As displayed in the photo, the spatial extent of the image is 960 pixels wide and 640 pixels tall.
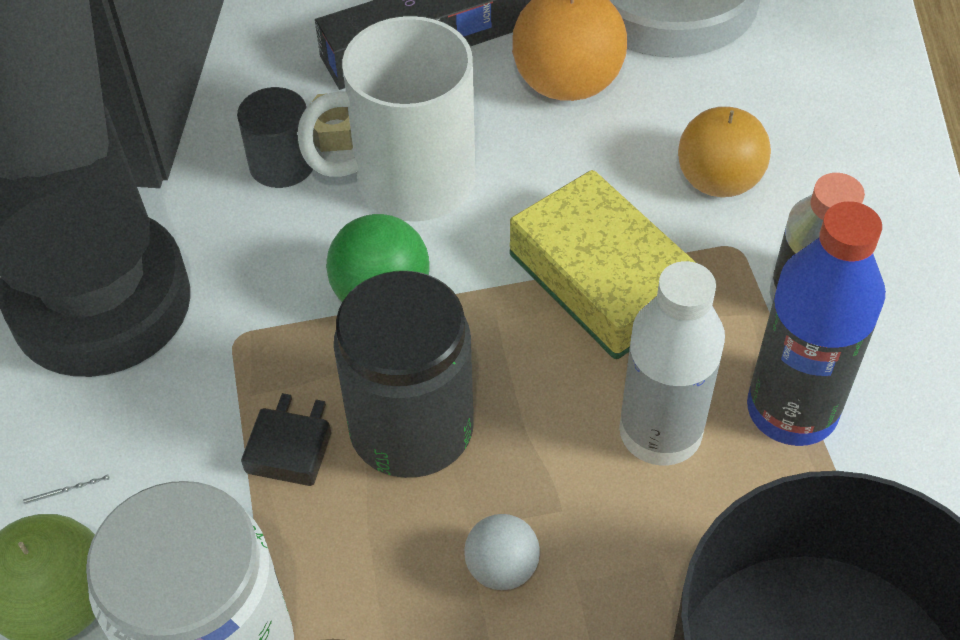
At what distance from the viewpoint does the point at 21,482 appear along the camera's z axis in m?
0.822

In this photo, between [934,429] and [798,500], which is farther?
[934,429]

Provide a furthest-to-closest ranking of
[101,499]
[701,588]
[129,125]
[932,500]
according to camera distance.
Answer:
[129,125] → [101,499] → [701,588] → [932,500]

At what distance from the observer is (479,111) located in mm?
1000

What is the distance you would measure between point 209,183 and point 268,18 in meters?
0.174

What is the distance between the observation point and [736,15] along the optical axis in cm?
101.1

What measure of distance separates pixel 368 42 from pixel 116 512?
37.6 centimetres

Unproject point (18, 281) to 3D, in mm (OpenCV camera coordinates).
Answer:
(-267, -22, 780)

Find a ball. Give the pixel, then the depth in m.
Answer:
(373, 251), 0.841 m

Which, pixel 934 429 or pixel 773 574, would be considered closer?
pixel 773 574

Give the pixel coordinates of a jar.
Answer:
[184, 569]

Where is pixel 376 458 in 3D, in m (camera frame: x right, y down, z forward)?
(-0.062, 0.083, 0.804)

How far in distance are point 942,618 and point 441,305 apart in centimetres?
32.7

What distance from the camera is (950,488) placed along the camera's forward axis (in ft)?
2.658

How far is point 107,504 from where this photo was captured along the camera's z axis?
812 mm

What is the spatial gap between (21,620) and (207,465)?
0.152m

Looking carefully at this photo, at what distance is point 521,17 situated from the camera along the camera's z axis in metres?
0.970

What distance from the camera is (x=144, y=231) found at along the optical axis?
2.596ft

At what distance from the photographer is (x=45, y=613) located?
716 millimetres
